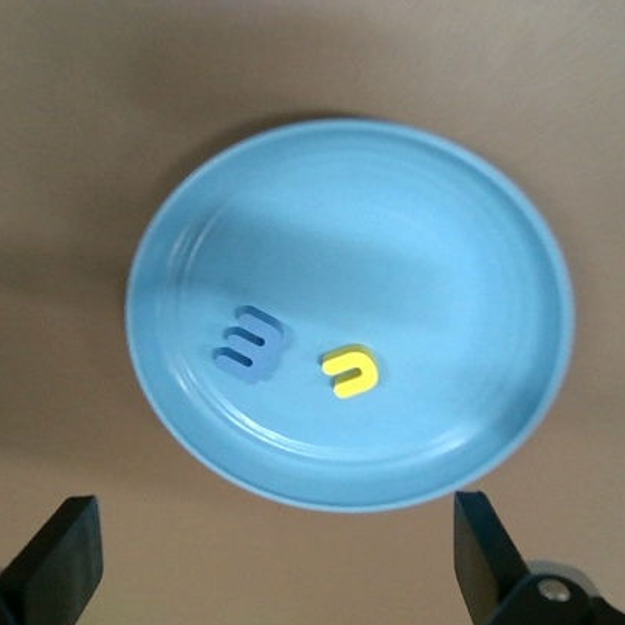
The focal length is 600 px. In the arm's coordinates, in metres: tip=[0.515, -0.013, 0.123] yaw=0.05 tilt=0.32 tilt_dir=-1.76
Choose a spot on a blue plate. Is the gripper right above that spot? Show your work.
Blue plate: pixel (351, 300)
Spot straight below the gripper: (312, 301)
Gap right in the image: about 0.018 m
Gap up in the image: about 0.001 m
Image right, in the arm's axes = (cos(yaw), sin(yaw)) = (cos(0.05), sin(0.05)) = (0.999, 0.050)
Image up, in the arm's axes = (-sin(yaw), cos(yaw)) = (-0.050, 0.999)
Move = gap right * image right + gap up * image up = 0.018 * (0.999, 0.050) + 0.001 * (-0.050, 0.999) = (0.018, 0.002) m
Goal = tip + move = (0.515, -0.013) + (0.018, 0.002) = (0.533, -0.011) m
Distance to move = sqrt(0.018^2 + 0.002^2) = 0.018 m
Lined up (within 0.02 m)? 0.018 < 0.02, so yes
